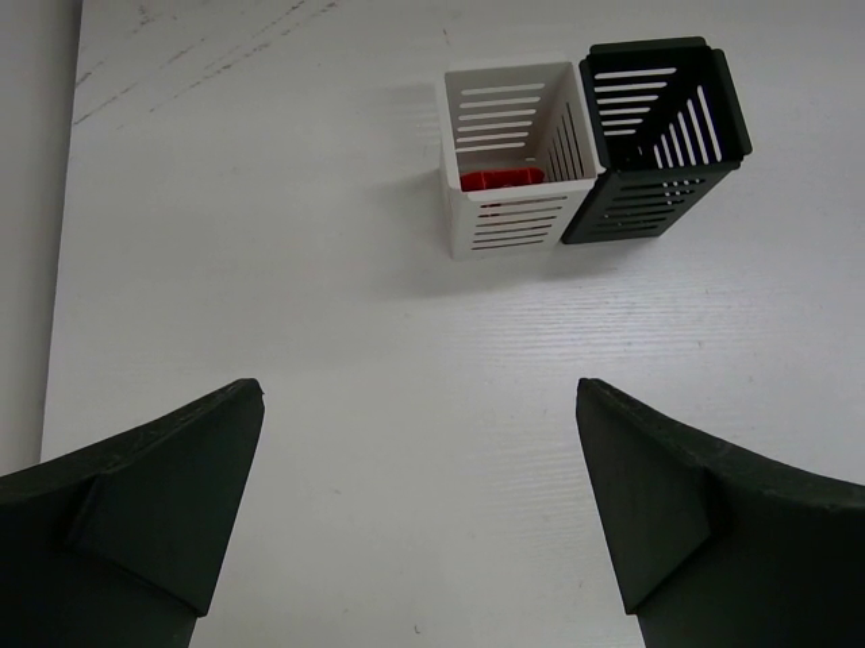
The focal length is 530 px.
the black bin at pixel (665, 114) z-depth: 35 centimetres
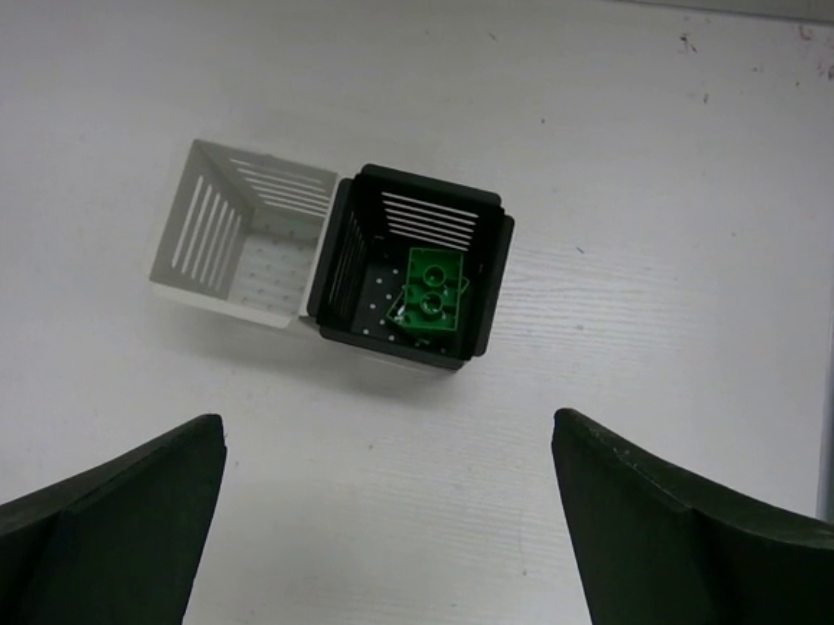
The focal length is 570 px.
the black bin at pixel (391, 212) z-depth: 31 centimetres
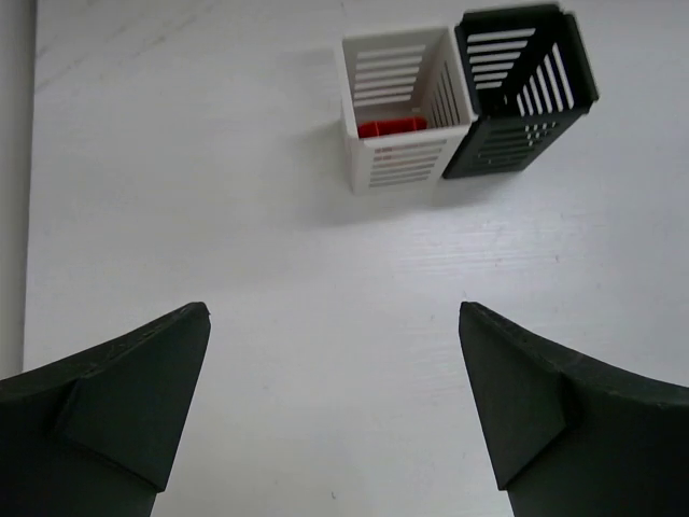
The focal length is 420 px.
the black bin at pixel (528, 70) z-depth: 34 centimetres
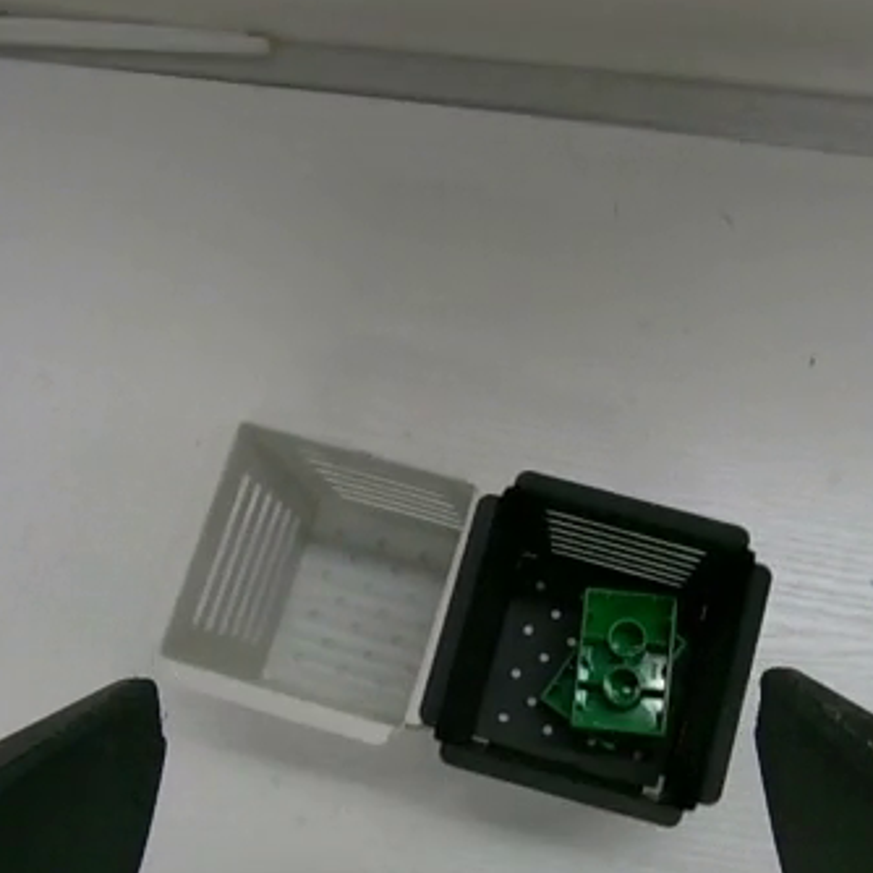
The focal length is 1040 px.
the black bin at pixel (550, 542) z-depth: 35 centimetres
